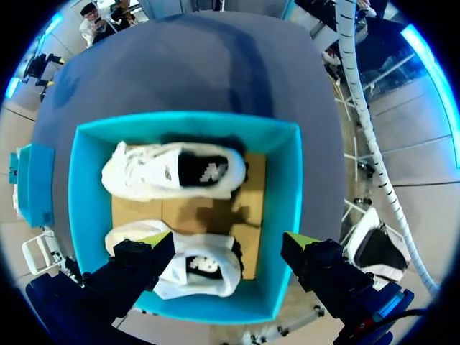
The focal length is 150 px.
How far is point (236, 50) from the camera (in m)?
0.335
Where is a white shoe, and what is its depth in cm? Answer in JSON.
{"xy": [146, 172], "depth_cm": 20.1}
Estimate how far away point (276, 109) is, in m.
0.325
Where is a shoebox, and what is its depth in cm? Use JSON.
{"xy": [257, 215], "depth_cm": 30.0}
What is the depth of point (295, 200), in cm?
17.2
